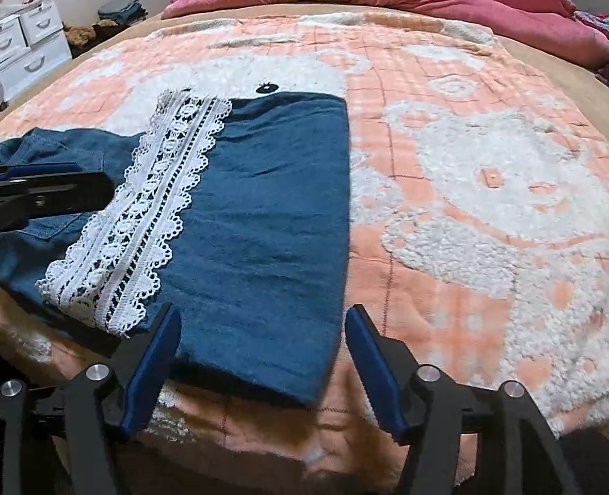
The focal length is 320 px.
Q: distance between point (469,5) and point (85,195)? In cm, please. 103.0 cm
Q: distance between point (81,234) and point (352,122)? In cm, please. 23.7 cm
Q: distance between point (163,97) and point (197,132)? In cm, please. 6.1 cm
What depth does the camera see point (81,234) at? In cm, please. 17.2 cm
Is point (197,132) less than 40 cm from the camera? yes
What depth would a depth sensor at the camera report for point (352,122)? In cm, please. 26.6 cm
Tell me the distance from the camera to point (469,5). In cm, please. 62.2 cm
